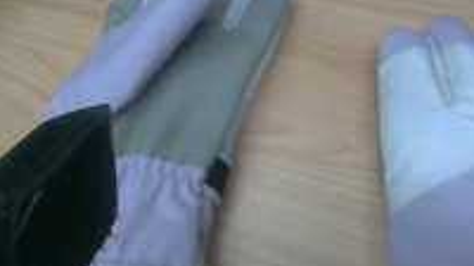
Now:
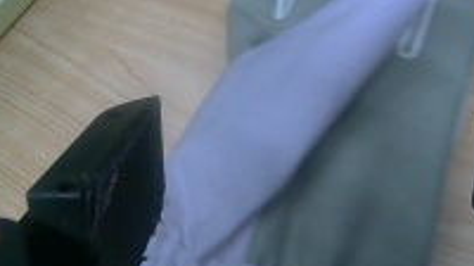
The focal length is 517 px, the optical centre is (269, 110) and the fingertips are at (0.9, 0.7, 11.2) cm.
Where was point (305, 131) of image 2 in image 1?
[140, 66]
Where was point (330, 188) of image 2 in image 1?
[162, 104]
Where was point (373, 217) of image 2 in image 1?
[186, 120]
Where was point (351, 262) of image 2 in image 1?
[168, 145]
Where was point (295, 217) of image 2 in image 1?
[137, 123]
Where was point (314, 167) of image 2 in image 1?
[153, 93]
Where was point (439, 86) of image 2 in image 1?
[247, 44]
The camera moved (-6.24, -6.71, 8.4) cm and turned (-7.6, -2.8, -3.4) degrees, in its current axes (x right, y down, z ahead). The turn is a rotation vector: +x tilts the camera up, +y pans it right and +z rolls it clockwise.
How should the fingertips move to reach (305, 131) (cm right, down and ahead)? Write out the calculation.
Match in image 1: (140, 66)
Lens distortion: small
With the camera's turn undone = (140, 66) rotated by (7.6, 2.8, 3.4) degrees = (169, -10)
Shift in y = -10 - 131 = -141 px
Pixels from centre = -10 - 110 = -120 px
Depth = (focal length * move down - pixels from centre * move ahead) / shift = (517 * (-6.71) - (-120) * 8.4) / (-141) = (-3469.07 - (-1008)) / (-141) = -2461.07 / (-141) = 17.5 cm
Right of the camera = (x - centre x) * depth / focal length = (305 - 269) * 17.5 / 517 = 1.2 cm
Down from the camera = (y - centre y) * depth / focal length = (131 - 110) * 17.5 / 517 = 0.7 cm
Offset = (right, down, depth) - fingertips = (1.2, 0.7, 17.5) - (0.9, 0.7, 11.2) = (0.3, 0.0, 6.3) cm
Between the fingers? no
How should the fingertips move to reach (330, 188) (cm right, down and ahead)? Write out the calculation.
Match in image 1: (162, 104)
Lens distortion: small
With the camera's turn undone = (162, 104) rotated by (7.6, 2.8, 3.4) degrees = (190, 30)
Shift in y = 30 - 188 = -158 px
Pixels from centre = 30 - 110 = -80 px
Depth = (focal length * move down - pixels from centre * move ahead) / shift = (517 * (-6.71) - (-80) * 8.4) / (-158) = (-3469.07 - (-672)) / (-158) = -2797.07 / (-158) = 17.7 cm
Right of the camera = (x - centre x) * depth / focal length = (330 - 269) * 17.7 / 517 = 2.1 cm
Down from the camera = (y - centre y) * depth / focal length = (188 - 110) * 17.7 / 517 = 2.7 cm
Offset = (right, down, depth) - fingertips = (2.1, 2.7, 17.7) - (0.9, 0.7, 11.2) = (1.2, 2.0, 6.5) cm
Between the fingers? no
